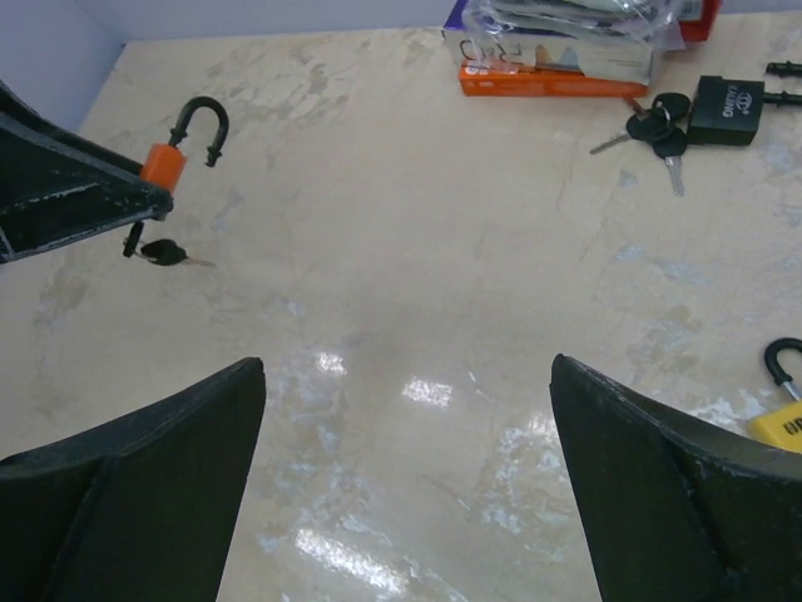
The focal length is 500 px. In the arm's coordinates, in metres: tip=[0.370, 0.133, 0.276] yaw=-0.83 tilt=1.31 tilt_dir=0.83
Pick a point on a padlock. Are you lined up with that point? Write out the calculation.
Padlock: at (778, 429)
Going straight down, the gripper lands at: (524, 462)
Error right in the image ≈ 0.162 m
Error up in the image ≈ 0.010 m
Image right, in the arm's axes = (cos(yaw), sin(yaw)) = (cos(-0.83), sin(-0.83)) = (0.675, -0.738)
Image up, in the arm's axes = (-sin(yaw), cos(yaw)) = (0.738, 0.675)
Move = error right * image right + error up * image up = 0.162 * (0.675, -0.738) + 0.010 * (0.738, 0.675) = (0.117, -0.113) m
Target = tip + move = (0.370, 0.133) + (0.117, -0.113) = (0.487, 0.020) m
Distance to move = sqrt(0.117^2 + (-0.113)^2) = 0.163 m
Lined up (within 0.02 m)? 0.163 >= 0.02, so no
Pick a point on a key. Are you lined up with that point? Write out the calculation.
Key: at (669, 149)
Going straight down, the gripper lands at: (524, 462)
Error right in the image ≈ 0.148 m
Error up in the image ≈ 0.244 m
Image right, in the arm's axes = (cos(yaw), sin(yaw)) = (cos(-0.83), sin(-0.83)) = (0.675, -0.738)
Image up, in the arm's axes = (-sin(yaw), cos(yaw)) = (0.738, 0.675)
Move = error right * image right + error up * image up = 0.148 * (0.675, -0.738) + 0.244 * (0.738, 0.675) = (0.280, 0.055) m
Target = tip + move = (0.370, 0.133) + (0.280, 0.055) = (0.650, 0.188) m
Distance to move = sqrt(0.280^2 + 0.055^2) = 0.285 m
Lined up (within 0.02 m)? 0.285 >= 0.02, so no
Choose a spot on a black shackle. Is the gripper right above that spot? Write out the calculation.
Black shackle: at (191, 109)
Going straight down, the gripper lands at: (524, 462)
Error right in the image ≈ -0.158 m
Error up in the image ≈ 0.196 m
Image right, in the arm's axes = (cos(yaw), sin(yaw)) = (cos(-0.83), sin(-0.83)) = (0.675, -0.738)
Image up, in the arm's axes = (-sin(yaw), cos(yaw)) = (0.738, 0.675)
Move = error right * image right + error up * image up = -0.158 * (0.675, -0.738) + 0.196 * (0.738, 0.675) = (0.038, 0.249) m
Target = tip + move = (0.370, 0.133) + (0.038, 0.249) = (0.408, 0.382) m
Distance to move = sqrt(0.038^2 + 0.249^2) = 0.252 m
Lined up (within 0.02 m)? 0.252 >= 0.02, so no
